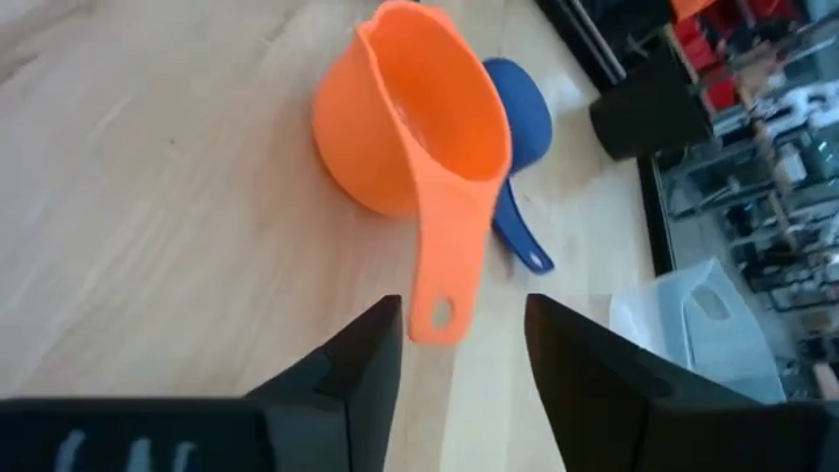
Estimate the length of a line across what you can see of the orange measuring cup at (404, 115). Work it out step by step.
Physical size ≈ 9.4 cm
Edges: (359, 25), (481, 270)
Size in the image = √((481 − 359)² + (270 − 25)²) = 274 px
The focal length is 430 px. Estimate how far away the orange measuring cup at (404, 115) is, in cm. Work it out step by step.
Depth = focal length × physical size ÷ size in the image = 430 × 9.4 ÷ 274 = 14.8 cm
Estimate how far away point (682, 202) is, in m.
3.59
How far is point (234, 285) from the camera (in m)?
0.14
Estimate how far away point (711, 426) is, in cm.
4.6
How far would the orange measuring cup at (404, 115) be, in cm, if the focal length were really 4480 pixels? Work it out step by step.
Depth = focal length × physical size ÷ size in the image = 4480 × 9.4 ÷ 274 = 153.7 cm
